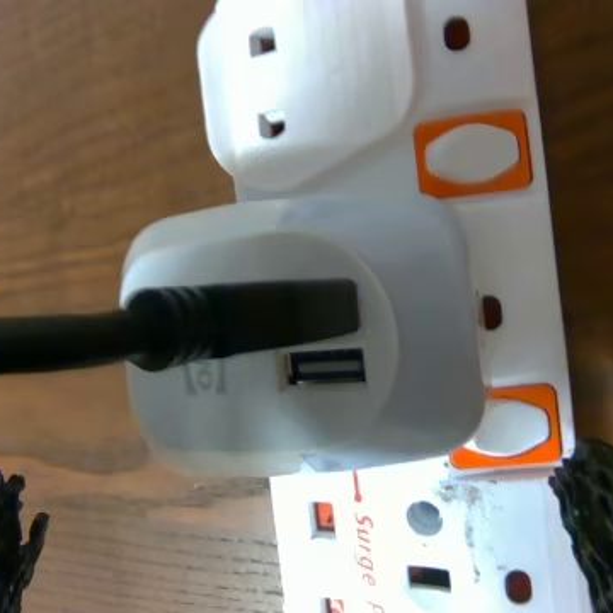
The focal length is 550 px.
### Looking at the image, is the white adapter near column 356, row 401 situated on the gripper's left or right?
right

